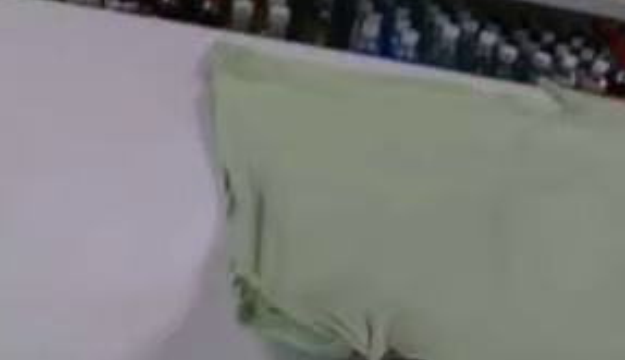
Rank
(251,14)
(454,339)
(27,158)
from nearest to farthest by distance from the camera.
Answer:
(454,339)
(27,158)
(251,14)

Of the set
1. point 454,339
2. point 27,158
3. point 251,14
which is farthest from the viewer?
point 251,14

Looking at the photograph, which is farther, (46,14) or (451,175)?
(46,14)

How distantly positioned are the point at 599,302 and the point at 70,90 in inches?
14.53

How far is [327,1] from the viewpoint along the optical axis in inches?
50.63

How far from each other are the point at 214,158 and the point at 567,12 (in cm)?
143.3

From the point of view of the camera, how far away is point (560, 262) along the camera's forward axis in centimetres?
44.4

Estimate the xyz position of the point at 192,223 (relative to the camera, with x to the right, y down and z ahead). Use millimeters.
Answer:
(-67, 25, 406)

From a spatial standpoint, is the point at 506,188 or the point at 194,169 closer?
the point at 194,169

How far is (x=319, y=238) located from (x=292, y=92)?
18.1cm

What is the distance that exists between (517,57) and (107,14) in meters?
1.122

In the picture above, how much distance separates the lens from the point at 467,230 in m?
0.453

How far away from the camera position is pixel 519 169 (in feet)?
1.776

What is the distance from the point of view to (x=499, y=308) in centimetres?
39.1

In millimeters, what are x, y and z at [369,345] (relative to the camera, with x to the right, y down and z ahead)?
(27, 79, 342)

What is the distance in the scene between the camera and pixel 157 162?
0.448 m

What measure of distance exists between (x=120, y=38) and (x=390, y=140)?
0.770ft

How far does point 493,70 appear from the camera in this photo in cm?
149.8

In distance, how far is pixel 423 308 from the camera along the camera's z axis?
377mm

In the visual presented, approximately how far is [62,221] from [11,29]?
23.9cm

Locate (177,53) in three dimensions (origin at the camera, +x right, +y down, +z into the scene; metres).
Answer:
(-0.109, -0.102, 0.586)

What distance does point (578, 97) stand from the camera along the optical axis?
684mm

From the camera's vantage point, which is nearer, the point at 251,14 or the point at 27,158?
the point at 27,158
